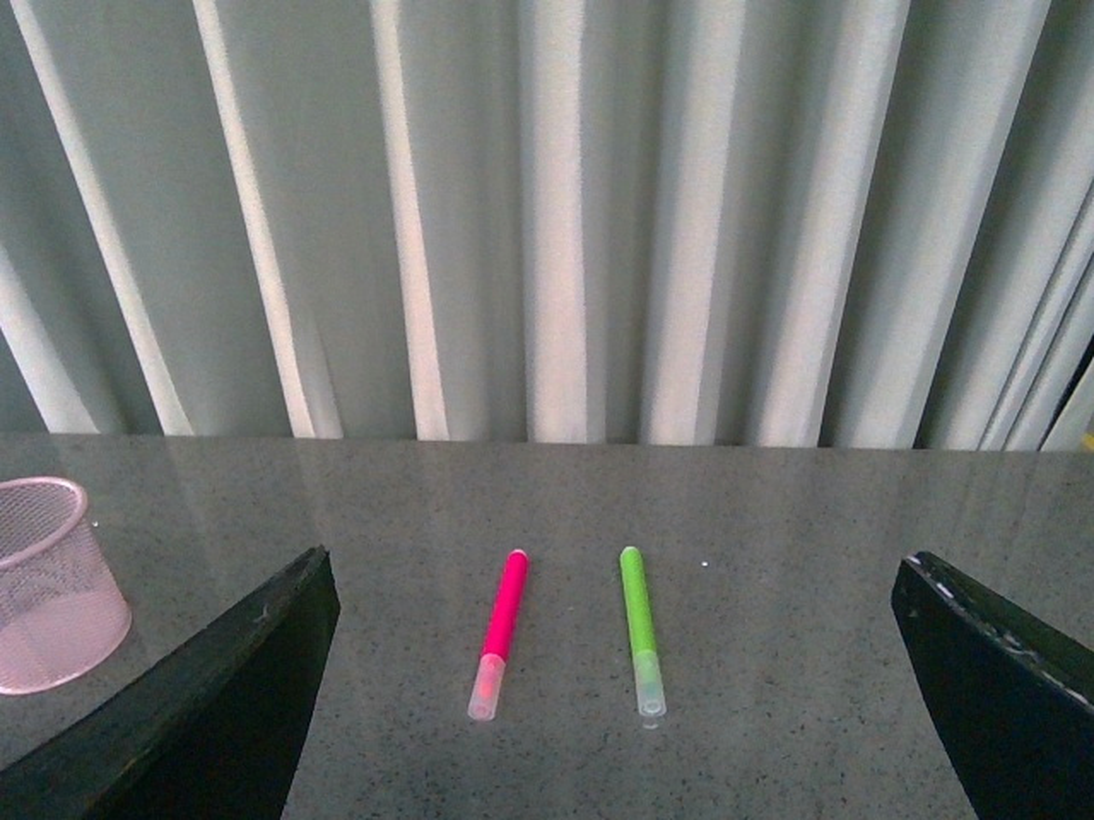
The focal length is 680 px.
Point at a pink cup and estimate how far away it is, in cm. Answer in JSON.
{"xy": [48, 583], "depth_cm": 37.8}
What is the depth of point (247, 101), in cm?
49.9
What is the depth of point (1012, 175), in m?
0.536
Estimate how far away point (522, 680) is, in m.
0.412
